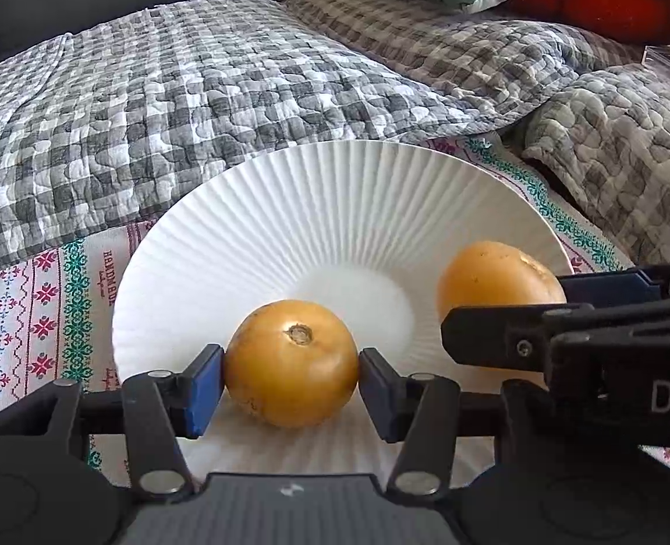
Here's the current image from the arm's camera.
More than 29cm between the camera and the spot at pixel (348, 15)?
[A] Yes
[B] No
[A]
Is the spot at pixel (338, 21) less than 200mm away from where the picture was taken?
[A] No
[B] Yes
[A]
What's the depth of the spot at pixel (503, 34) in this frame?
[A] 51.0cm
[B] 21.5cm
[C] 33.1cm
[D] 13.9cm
[C]
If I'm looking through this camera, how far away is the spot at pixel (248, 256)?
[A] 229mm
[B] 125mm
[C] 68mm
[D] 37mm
[A]
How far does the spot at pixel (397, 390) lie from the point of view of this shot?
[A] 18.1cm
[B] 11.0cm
[B]
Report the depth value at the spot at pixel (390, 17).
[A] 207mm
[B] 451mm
[B]
